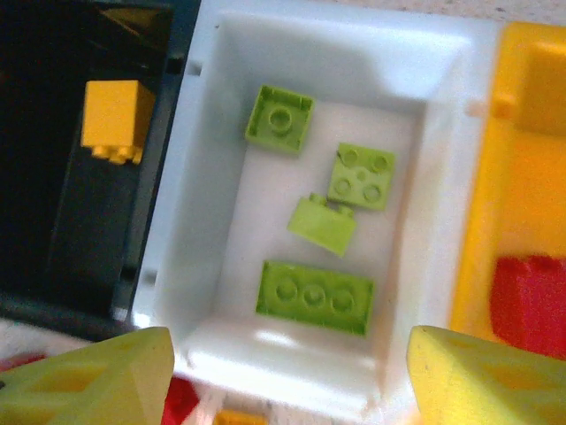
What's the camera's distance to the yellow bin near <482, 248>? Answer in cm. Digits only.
12.3
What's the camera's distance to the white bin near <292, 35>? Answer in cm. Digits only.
14.9
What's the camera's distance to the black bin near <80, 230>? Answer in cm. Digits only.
23.0
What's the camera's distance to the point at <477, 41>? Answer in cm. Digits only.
12.9
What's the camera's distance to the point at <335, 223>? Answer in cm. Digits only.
17.5
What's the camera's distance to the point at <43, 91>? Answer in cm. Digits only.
20.5
